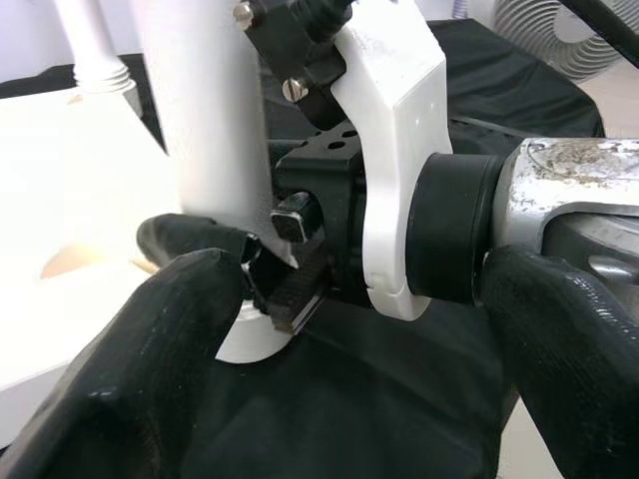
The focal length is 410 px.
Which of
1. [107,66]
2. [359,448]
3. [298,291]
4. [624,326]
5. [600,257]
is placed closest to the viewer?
[624,326]

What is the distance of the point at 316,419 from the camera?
7.60 inches

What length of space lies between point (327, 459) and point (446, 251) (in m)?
0.119

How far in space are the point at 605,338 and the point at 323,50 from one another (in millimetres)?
78

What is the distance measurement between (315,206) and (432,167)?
0.037 m

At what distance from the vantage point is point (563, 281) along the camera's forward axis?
0.231 ft

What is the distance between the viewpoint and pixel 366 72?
95mm

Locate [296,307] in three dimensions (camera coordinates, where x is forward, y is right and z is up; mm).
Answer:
(120, -8, -20)

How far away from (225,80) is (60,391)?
4.23 inches

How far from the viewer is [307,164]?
0.411 feet

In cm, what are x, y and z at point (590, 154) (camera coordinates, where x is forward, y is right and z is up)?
(10.1, 6.6, 2.1)

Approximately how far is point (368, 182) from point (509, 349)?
0.174 feet

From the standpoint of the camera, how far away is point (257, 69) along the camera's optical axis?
0.142 metres

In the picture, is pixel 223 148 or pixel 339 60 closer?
pixel 339 60

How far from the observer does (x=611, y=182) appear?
9.3 centimetres

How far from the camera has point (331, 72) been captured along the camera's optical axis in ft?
0.315

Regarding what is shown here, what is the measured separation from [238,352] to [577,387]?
15.8 centimetres

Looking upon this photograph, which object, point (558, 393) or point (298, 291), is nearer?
point (558, 393)

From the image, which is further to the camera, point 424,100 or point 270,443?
point 270,443

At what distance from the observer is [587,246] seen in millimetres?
94

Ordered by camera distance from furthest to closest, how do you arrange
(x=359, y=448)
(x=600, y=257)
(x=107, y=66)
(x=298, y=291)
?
(x=107, y=66) > (x=359, y=448) > (x=298, y=291) > (x=600, y=257)

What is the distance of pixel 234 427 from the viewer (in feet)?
0.623

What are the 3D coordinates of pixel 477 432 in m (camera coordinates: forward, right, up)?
(0.190, 0.072, -0.090)
